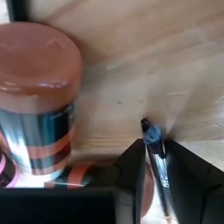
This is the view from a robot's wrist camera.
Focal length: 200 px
Need the left-right offset of the brown-capped paint bottle at [31, 93] wrt the fingertips. No need to be exact.
Just about 4 cm left.
